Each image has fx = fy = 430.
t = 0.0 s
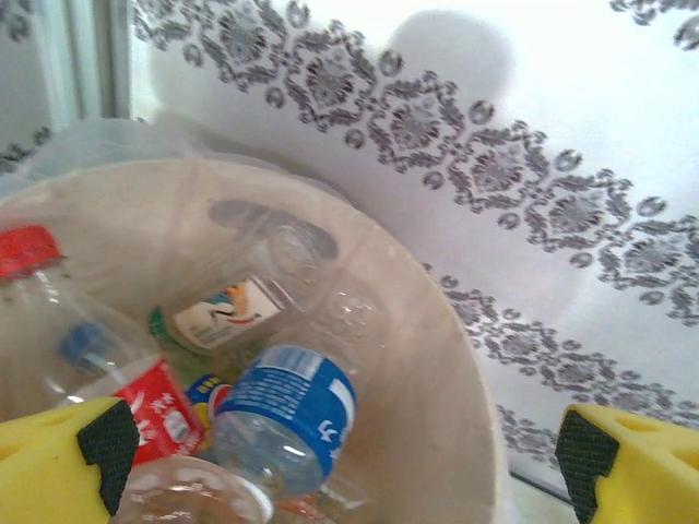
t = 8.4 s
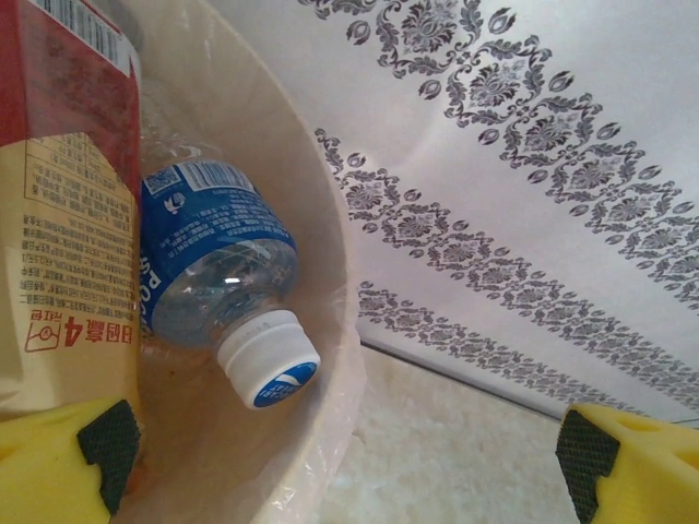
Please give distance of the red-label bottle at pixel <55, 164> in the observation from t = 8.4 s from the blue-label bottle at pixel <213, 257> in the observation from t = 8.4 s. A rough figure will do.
About 0.05 m.
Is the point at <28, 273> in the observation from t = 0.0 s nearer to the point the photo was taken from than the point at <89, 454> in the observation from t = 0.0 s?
No.
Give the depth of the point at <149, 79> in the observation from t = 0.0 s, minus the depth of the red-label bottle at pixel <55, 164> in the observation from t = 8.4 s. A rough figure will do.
0.19 m.
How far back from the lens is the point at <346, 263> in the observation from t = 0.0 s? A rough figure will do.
About 0.29 m.
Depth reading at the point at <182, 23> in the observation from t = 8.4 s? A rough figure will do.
About 0.20 m.
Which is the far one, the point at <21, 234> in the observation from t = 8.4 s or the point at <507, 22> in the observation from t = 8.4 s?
The point at <507, 22> in the observation from t = 8.4 s.
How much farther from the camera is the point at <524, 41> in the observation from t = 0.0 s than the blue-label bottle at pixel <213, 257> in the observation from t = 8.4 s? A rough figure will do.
0.08 m.
